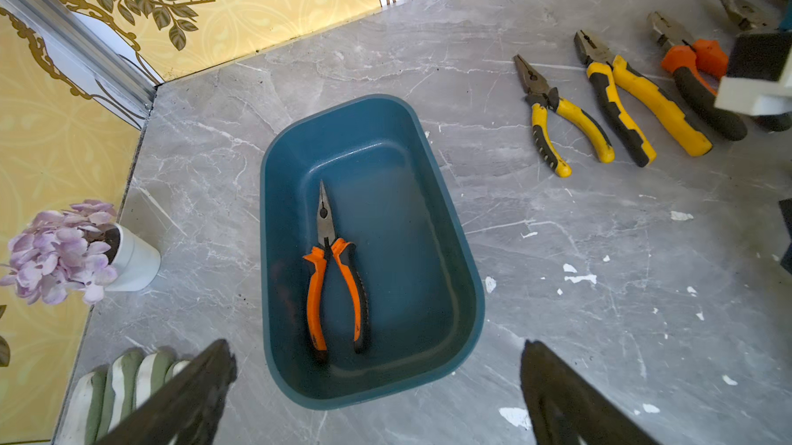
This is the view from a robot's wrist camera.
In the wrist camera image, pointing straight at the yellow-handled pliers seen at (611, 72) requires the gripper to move up.
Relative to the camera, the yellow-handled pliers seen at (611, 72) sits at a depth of 31.1 centimetres.
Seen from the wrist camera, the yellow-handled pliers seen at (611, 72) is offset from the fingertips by 25.3 centimetres to the right.
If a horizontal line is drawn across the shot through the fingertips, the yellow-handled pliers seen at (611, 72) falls above it.
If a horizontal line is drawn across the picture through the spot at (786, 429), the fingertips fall above it.
